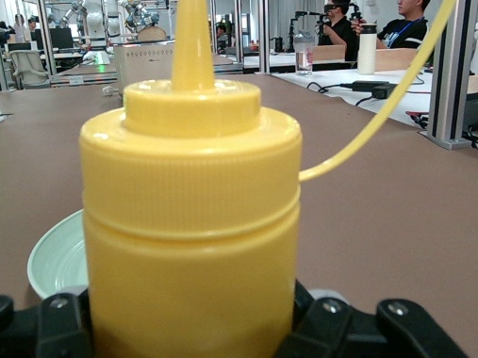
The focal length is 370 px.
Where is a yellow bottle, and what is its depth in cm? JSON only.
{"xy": [191, 186], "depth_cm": 7.5}
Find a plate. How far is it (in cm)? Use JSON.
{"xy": [57, 268], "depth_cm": 30.1}
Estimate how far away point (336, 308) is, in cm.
10.8
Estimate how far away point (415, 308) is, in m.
0.103
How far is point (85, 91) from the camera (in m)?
1.431
